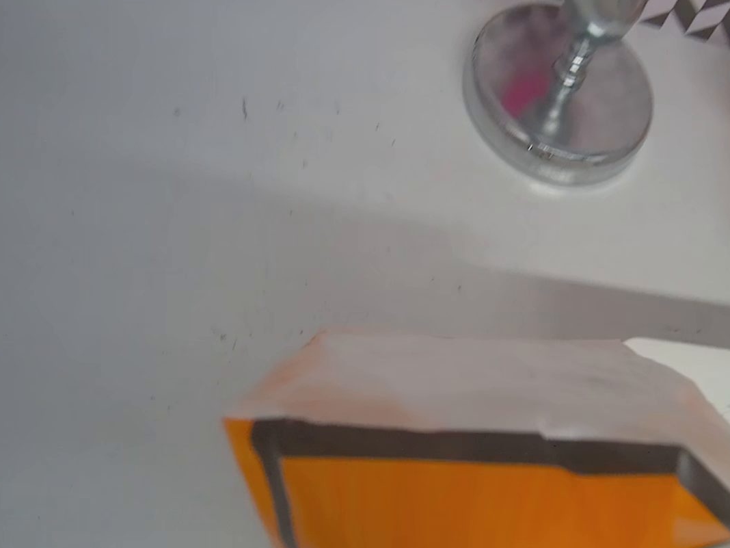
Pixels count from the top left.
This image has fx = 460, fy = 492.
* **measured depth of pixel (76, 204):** 32 centimeters
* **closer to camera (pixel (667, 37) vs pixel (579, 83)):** pixel (579, 83)
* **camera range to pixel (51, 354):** 28 centimeters
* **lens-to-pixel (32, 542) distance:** 24 centimeters
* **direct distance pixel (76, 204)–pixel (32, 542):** 18 centimeters
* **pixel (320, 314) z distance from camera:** 29 centimeters
